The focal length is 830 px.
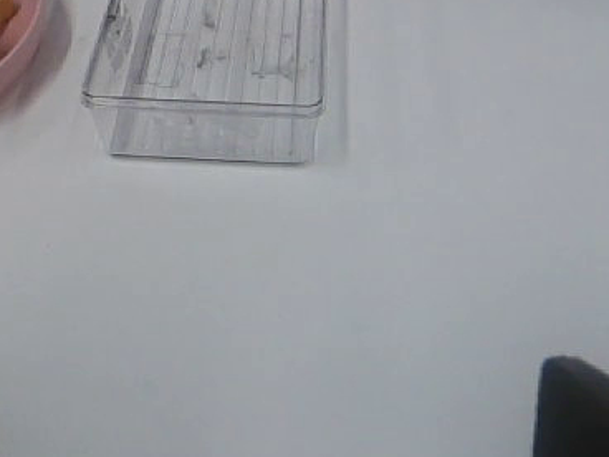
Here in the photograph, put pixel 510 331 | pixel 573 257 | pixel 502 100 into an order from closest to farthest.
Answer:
pixel 510 331
pixel 573 257
pixel 502 100

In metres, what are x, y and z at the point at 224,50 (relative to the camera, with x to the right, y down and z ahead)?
(-0.053, -0.117, 0.538)

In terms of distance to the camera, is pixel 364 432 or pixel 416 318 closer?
pixel 364 432

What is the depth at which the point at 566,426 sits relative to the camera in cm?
11.2

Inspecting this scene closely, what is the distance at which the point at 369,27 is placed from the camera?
55.8 centimetres

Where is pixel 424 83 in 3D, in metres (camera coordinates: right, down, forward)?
(0.075, -0.091, 0.525)

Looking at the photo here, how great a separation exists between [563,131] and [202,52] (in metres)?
0.230

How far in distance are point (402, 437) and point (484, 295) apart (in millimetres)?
91

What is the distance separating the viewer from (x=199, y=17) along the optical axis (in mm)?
560

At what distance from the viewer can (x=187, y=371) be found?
0.391m

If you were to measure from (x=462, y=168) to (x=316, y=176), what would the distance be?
0.275 feet

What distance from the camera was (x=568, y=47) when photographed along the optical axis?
0.551m

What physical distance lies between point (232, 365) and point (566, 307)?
16.9 centimetres

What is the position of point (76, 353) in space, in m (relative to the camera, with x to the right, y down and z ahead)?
(-0.110, 0.060, 0.395)

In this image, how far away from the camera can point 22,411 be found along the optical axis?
14.78 inches

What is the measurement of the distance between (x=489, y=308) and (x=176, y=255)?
6.37 inches

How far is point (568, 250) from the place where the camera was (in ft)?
1.465

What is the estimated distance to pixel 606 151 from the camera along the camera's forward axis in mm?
494

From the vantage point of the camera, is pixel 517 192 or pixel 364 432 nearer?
pixel 364 432

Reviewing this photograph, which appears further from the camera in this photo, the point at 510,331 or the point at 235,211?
the point at 235,211

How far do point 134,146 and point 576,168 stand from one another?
0.830 ft

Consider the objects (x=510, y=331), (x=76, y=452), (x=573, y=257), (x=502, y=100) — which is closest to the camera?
(x=76, y=452)

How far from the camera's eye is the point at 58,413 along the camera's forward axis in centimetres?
37.5
